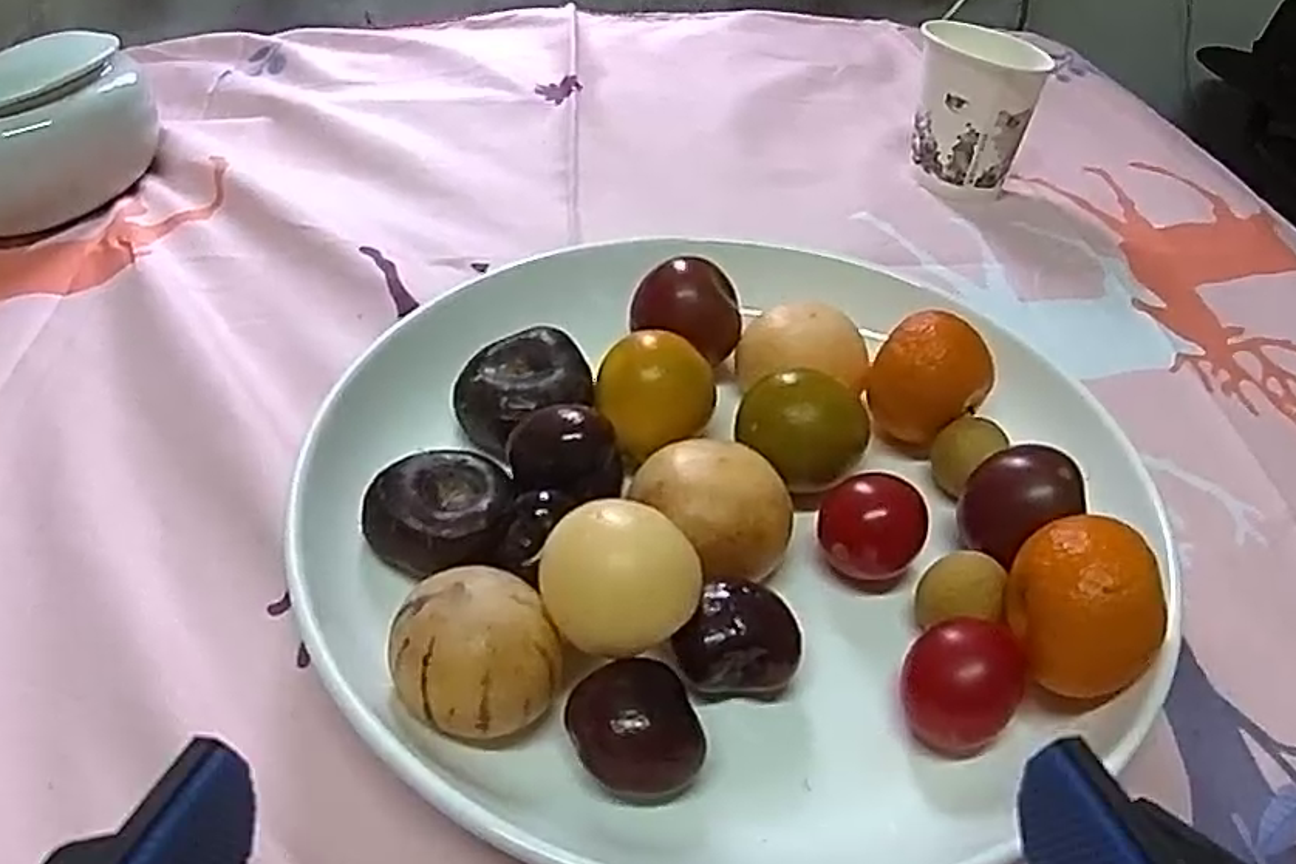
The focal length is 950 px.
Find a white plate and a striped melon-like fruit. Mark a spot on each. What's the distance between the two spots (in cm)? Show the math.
White plate: at (787, 853), depth ≈ 20.4 cm
Striped melon-like fruit: at (477, 653), depth ≈ 20.9 cm
Gap in the image plane ≈ 8.5 cm
Depth gap = 20.9 - 20.4 = 0.5 cm
Distance = √(gap in the image plane² + depth gap²) = √(8.5² + 0.5²) = 8.5 cm
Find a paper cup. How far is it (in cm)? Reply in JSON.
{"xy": [979, 108], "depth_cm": 43.1}
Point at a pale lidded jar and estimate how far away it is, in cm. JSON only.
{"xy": [45, 133], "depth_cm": 40.1}
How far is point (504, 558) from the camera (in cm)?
24.7
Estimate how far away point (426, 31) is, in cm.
63.0
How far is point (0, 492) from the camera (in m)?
0.288
